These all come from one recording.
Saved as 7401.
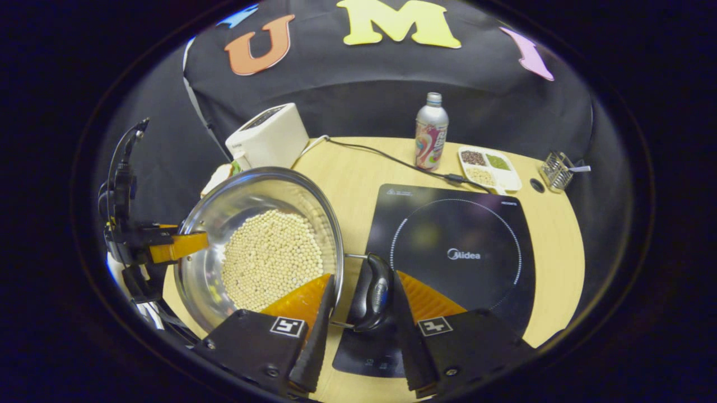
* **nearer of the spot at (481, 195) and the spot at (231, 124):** the spot at (481, 195)
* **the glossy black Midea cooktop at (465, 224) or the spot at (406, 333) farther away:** the glossy black Midea cooktop at (465, 224)
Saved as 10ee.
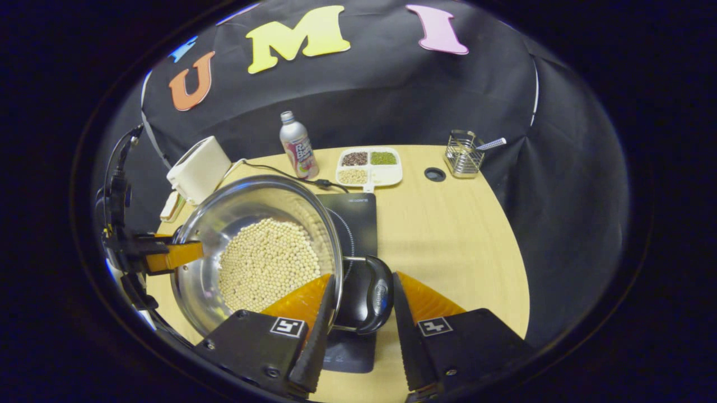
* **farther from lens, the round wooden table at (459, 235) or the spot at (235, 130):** the spot at (235, 130)
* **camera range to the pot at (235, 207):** 22.5 cm
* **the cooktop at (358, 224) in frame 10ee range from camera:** 28.1 cm
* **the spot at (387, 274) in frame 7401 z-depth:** 12.8 cm
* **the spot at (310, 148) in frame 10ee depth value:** 40.3 cm
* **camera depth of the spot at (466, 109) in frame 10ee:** 45.1 cm
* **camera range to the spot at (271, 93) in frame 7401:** 46.0 cm
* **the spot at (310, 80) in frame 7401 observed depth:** 42.2 cm
